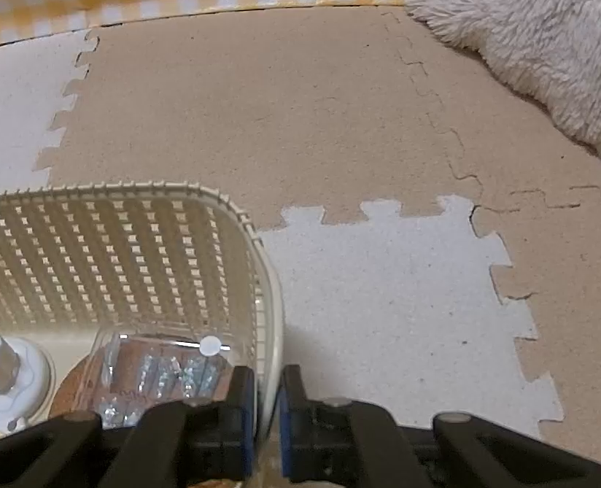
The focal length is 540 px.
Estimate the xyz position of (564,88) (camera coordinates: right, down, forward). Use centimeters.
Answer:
(19.0, -11.0, 34.5)

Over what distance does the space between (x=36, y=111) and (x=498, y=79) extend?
1.277 feet

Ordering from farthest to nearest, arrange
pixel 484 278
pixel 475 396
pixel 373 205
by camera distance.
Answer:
pixel 373 205, pixel 484 278, pixel 475 396

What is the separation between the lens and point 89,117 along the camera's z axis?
1.308 ft

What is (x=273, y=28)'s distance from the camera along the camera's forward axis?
18.87 inches

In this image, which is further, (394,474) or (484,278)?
(484,278)

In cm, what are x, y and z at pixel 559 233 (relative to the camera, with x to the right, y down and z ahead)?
(16.2, -0.6, 31.3)

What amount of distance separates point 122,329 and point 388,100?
0.852 feet

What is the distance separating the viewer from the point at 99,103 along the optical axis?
1.350 ft

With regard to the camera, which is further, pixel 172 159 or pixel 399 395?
pixel 172 159

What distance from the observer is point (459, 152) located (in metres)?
0.36

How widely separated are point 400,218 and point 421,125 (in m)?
0.10

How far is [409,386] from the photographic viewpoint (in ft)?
0.83

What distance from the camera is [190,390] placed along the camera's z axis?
233mm

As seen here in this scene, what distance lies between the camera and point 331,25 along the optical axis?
0.48 m

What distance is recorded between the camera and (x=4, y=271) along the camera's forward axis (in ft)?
0.76

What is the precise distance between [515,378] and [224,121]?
26.4cm
